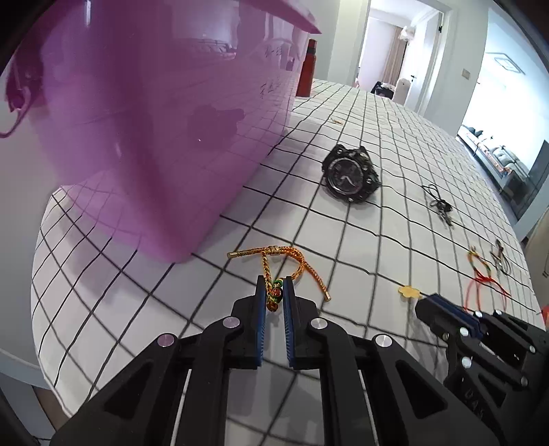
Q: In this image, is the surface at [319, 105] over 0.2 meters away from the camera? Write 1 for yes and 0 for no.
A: 1
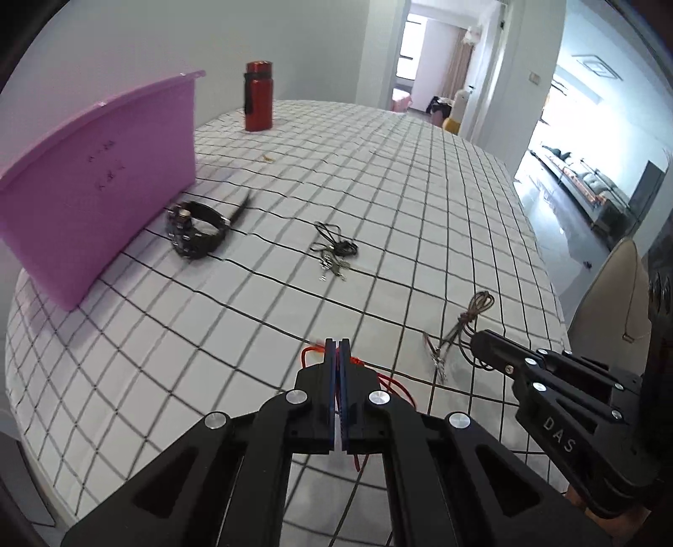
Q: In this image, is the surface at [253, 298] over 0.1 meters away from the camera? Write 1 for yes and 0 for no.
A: 1
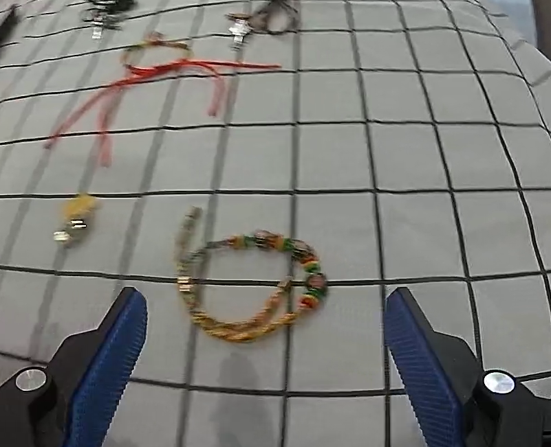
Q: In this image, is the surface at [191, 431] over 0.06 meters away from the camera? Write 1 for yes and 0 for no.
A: 1
